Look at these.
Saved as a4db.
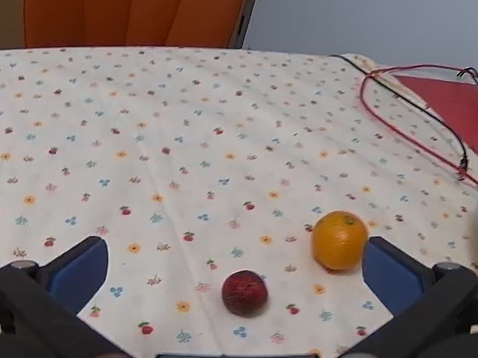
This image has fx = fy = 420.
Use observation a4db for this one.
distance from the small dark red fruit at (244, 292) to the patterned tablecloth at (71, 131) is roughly 19.6 centimetres
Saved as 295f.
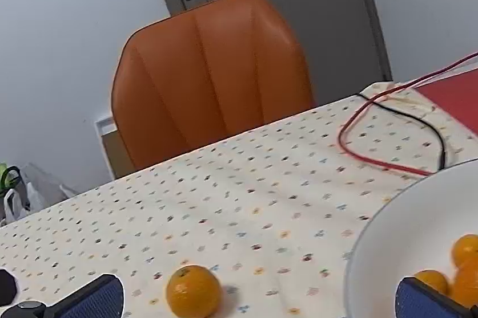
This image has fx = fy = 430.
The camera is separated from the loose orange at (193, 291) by 28.0 centimetres.
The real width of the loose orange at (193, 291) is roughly 4.1 centimetres.
